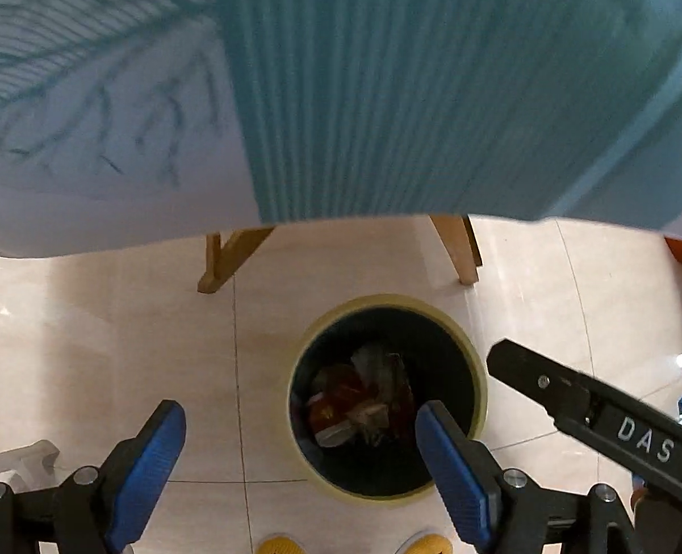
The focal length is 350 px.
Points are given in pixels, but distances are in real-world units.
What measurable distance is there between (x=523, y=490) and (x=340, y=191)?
9.8 cm

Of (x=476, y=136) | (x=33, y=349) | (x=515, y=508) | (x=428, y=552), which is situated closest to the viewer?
(x=515, y=508)

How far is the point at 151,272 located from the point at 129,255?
0.241 feet

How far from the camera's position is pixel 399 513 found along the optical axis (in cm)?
50.7

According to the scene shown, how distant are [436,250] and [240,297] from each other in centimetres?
39.3

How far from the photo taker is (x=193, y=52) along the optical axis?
5.1 centimetres

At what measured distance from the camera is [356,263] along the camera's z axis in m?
0.663

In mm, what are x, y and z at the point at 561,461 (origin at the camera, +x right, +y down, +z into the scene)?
(484, 364, 554)

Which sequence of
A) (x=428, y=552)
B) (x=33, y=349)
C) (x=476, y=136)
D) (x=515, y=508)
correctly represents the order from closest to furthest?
(x=515, y=508) → (x=476, y=136) → (x=428, y=552) → (x=33, y=349)

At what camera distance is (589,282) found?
69.8cm

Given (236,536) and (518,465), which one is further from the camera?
(518,465)

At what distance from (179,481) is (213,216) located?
23.51 inches

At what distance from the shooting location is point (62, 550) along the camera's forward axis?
3.5 cm

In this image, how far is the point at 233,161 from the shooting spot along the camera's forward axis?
0.274 feet

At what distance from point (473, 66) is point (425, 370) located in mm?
448

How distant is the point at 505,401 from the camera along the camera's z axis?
0.590m

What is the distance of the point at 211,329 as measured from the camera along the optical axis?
1.971 feet

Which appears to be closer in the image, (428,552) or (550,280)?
(428,552)

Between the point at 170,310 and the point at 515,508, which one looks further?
the point at 170,310

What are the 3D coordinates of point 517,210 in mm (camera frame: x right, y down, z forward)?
(70, -27, 124)

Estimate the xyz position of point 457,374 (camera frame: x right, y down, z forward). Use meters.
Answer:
(0.143, 0.113, 0.394)

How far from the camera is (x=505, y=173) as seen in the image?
100 mm

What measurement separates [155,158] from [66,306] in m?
0.754
